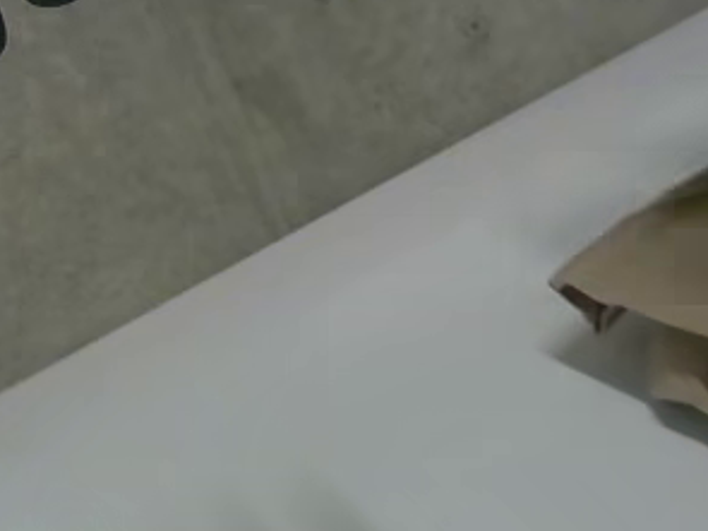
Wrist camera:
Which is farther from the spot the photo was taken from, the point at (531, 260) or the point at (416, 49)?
The point at (416, 49) is further.

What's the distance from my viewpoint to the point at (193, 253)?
0.696 m or so.

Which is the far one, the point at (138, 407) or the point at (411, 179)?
The point at (411, 179), I'd say.

